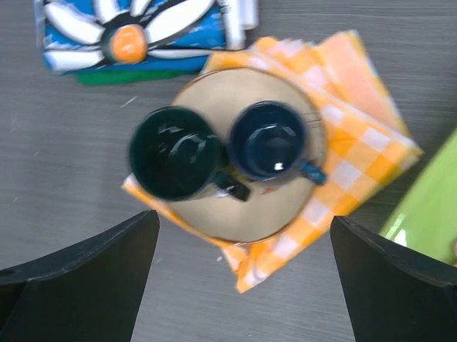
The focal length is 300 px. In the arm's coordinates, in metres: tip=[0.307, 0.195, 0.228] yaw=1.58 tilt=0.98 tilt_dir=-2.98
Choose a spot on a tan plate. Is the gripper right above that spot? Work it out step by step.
Tan plate: pixel (220, 94)
Spot straight below the gripper: (281, 216)
Gap right in the picture ≈ -0.070 m
Gap up in the picture ≈ 0.140 m
Picture right, in the arm's axes = (cos(yaw), sin(yaw)) = (cos(1.58), sin(1.58)) = (-0.009, 1.000)
Picture up, in the arm's axes = (-sin(yaw), cos(yaw)) = (-1.000, -0.009)
Move = gap right * picture right + gap up * picture up = -0.070 * (-0.009, 1.000) + 0.140 * (-1.000, -0.009) = (-0.139, -0.071) m
Goal = tip + move = (0.307, 0.195) + (-0.139, -0.071) = (0.168, 0.124) m
Length of the move = sqrt((-0.139)^2 + (-0.071)^2) = 0.156 m
Lined up (within 0.02 m)? 0.156 >= 0.02, so no
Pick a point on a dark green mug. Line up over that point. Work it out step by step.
Dark green mug: pixel (177, 155)
Spot straight below the gripper: (281, 216)
Gap right in the picture ≈ -0.109 m
Gap up in the picture ≈ 0.064 m
Picture right, in the arm's axes = (cos(yaw), sin(yaw)) = (cos(1.58), sin(1.58)) = (-0.009, 1.000)
Picture up, in the arm's axes = (-sin(yaw), cos(yaw)) = (-1.000, -0.009)
Move = gap right * picture right + gap up * picture up = -0.109 * (-0.009, 1.000) + 0.064 * (-1.000, -0.009) = (-0.063, -0.110) m
Goal = tip + move = (0.307, 0.195) + (-0.063, -0.110) = (0.244, 0.085) m
Length of the move = sqrt((-0.063)^2 + (-0.110)^2) = 0.127 m
Lined up already (within 0.02 m)? 0.127 >= 0.02, so no
